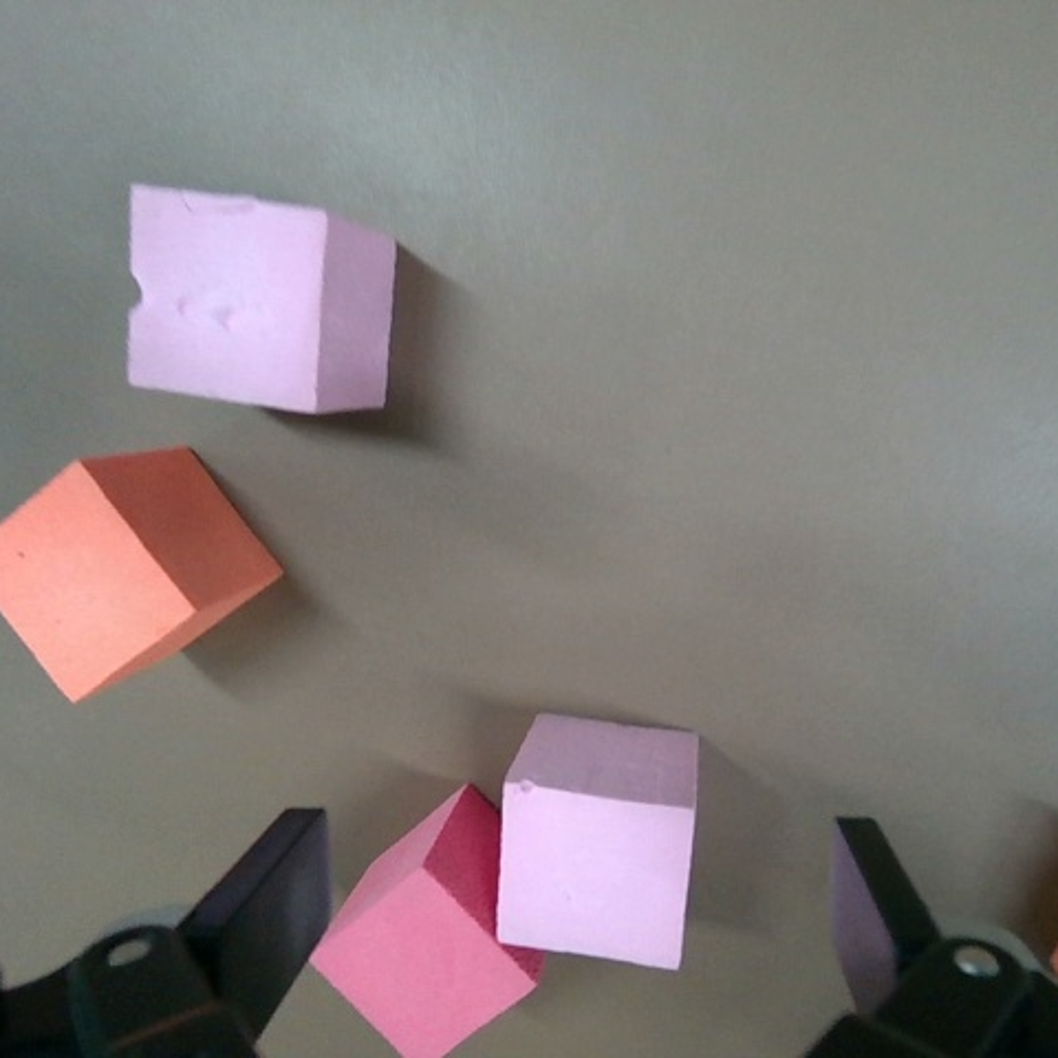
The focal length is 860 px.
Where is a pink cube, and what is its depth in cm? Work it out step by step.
Pixel: (265, 298)
Opposite edges: (141, 291), (391, 316)
Apparent size = sqrt((391 - 141)**2 + (316 - 291)**2) = 251 px
Real size ~ 7.8 cm
Depth = focal length * real size / apparent size = 860 * 7.8 / 251 = 26.7 cm
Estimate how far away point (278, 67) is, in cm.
30.1
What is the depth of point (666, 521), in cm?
31.7
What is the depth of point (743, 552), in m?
0.316
